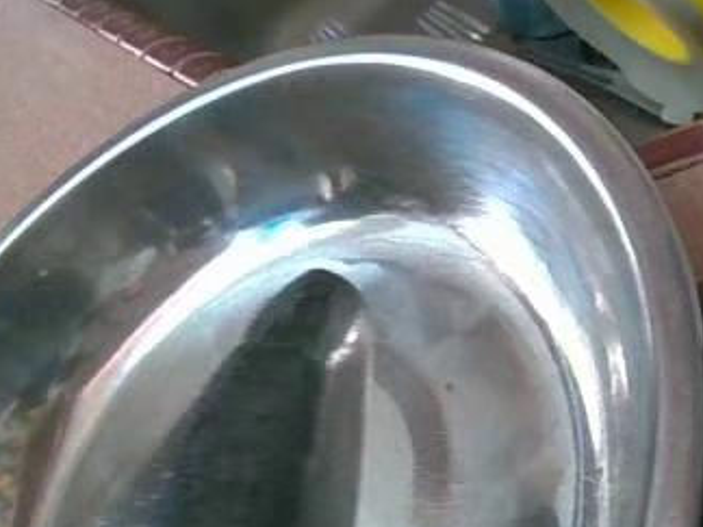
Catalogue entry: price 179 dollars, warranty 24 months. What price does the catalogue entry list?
The catalogue entry lists a price of 179 dollars.
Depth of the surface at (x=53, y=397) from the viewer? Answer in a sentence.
The camera is 7.2 inches from the surface at (x=53, y=397).
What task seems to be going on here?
The camera seems to be held close over a shiny metal dish, perhaps to reach for it or something in it, though the exact task isn't clear.
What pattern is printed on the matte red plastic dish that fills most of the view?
The dish is not matte red plastic; it is shiny, silver-coloured metal with no printed pattern.
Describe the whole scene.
A shiny, silver-coloured metal dish with a curved rim fills most of the view, with a dark, tapered shape in its middle. Behind it are a pinkish-tan surface with a reddish-brown edge, some fork-like tines and a bright yellow patch inside a pale grey object. The picture is slightly blurry, with strong glare on the metal.
